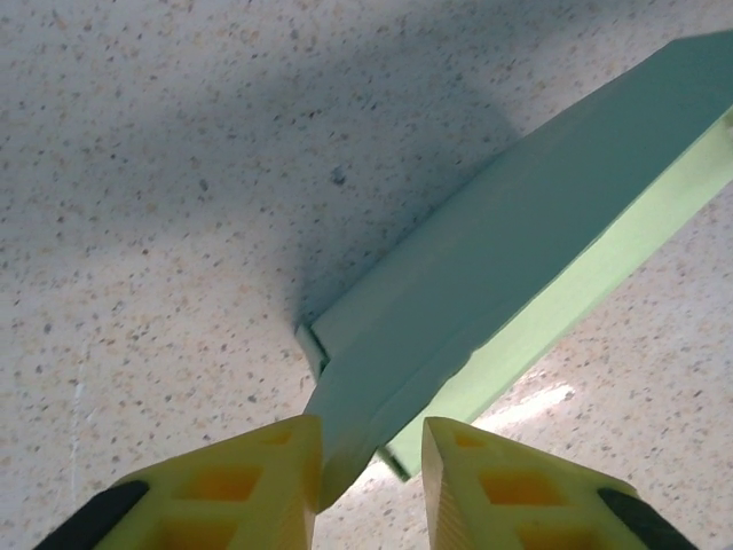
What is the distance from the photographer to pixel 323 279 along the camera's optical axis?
222 millimetres

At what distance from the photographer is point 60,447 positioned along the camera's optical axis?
0.662 ft

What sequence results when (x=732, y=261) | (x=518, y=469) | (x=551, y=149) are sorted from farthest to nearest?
(x=732, y=261) → (x=551, y=149) → (x=518, y=469)

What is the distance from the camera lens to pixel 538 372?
24.4 centimetres

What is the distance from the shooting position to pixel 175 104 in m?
0.207

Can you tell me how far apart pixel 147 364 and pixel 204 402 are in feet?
0.105

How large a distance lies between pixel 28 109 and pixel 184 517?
215 mm

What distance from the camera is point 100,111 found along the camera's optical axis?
20.1 cm

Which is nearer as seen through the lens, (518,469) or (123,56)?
(518,469)

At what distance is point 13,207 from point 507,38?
10.02 inches

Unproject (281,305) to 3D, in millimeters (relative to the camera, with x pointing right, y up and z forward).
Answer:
(-42, -15, 218)

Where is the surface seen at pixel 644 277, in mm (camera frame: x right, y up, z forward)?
(160, -2, 255)

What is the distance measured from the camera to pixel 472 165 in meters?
0.234

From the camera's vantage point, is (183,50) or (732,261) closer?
(183,50)

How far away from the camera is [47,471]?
201 mm

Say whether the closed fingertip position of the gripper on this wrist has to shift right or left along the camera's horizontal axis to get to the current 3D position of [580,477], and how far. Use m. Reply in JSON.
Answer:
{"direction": "right", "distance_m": 0.030}

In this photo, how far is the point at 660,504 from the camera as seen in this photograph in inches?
10.25

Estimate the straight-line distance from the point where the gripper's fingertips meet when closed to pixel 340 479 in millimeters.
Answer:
11

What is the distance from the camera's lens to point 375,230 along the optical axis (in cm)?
22.6

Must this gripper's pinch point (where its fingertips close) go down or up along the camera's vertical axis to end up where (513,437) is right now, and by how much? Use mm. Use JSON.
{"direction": "down", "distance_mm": 55}

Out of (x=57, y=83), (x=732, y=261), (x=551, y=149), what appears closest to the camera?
(x=551, y=149)

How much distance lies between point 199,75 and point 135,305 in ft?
0.367

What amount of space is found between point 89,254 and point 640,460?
314mm

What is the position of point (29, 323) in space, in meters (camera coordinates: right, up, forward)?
(-0.152, -0.022, 0.198)

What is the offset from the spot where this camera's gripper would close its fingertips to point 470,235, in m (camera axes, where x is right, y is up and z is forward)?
(0.030, 0.046, 0.041)

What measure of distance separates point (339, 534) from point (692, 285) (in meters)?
0.244

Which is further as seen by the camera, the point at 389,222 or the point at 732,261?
the point at 732,261
